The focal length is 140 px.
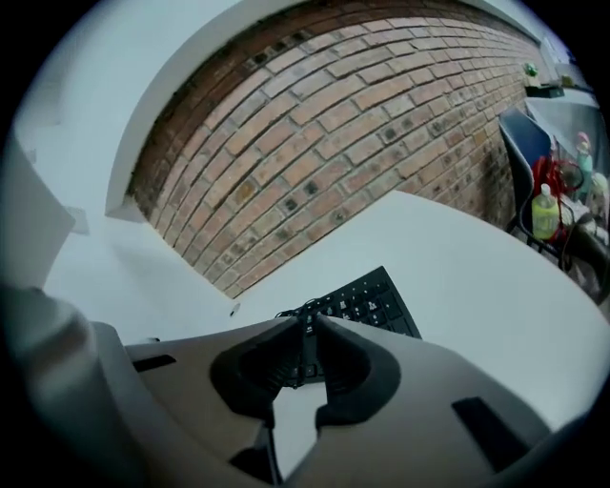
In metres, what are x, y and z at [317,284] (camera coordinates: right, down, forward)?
(0.031, 0.107, 0.387)

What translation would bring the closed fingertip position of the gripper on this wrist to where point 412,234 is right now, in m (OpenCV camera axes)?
(0.244, -0.076, 0.180)

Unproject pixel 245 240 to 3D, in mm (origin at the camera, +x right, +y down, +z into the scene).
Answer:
(-245, -18, 563)

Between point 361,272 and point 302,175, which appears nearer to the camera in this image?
point 361,272

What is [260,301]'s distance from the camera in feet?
1.690

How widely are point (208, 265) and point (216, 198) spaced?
33.3 centimetres

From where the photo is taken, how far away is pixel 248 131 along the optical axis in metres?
0.390

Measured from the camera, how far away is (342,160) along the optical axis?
0.436m

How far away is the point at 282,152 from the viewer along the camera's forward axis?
424mm

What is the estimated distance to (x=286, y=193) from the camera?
48.4 centimetres

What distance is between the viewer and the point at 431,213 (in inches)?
11.07

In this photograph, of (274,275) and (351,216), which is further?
(274,275)

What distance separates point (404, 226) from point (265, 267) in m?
0.535

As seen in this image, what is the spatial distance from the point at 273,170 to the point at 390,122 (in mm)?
442

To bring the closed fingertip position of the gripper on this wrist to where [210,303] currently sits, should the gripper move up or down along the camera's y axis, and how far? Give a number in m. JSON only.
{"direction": "down", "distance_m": 0.241}

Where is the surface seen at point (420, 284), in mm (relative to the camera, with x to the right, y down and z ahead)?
(193, 66, 205)

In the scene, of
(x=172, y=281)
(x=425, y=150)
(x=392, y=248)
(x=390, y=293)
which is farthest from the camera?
(x=172, y=281)

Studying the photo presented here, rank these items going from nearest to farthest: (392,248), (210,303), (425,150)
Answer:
(392,248), (425,150), (210,303)

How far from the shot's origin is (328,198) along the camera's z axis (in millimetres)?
491

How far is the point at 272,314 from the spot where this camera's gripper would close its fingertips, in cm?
36.2

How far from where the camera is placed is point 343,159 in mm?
434

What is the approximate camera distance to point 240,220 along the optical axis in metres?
0.526

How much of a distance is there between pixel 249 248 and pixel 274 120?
18.78 inches

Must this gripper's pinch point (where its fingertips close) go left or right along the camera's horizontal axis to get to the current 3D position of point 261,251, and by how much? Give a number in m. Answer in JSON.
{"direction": "left", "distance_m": 0.176}

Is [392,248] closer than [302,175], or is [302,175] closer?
[392,248]

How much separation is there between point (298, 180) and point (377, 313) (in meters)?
0.439

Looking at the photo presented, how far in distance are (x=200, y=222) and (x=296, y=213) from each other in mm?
406
